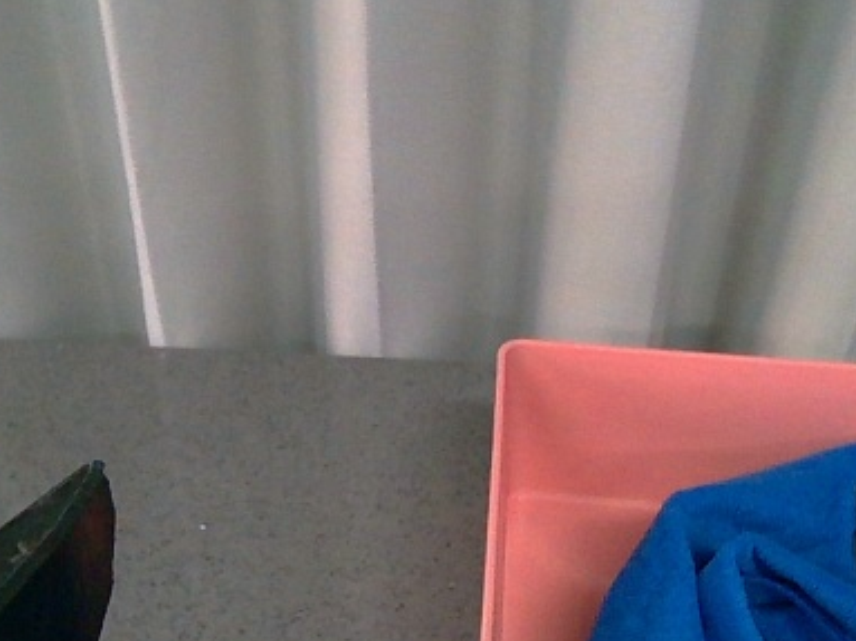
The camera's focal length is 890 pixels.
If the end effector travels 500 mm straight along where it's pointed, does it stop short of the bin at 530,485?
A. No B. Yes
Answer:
A. No
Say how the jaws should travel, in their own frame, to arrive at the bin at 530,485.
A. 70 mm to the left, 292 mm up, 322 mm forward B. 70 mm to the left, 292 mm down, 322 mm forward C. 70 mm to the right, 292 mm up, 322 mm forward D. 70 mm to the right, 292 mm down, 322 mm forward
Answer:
D. 70 mm to the right, 292 mm down, 322 mm forward
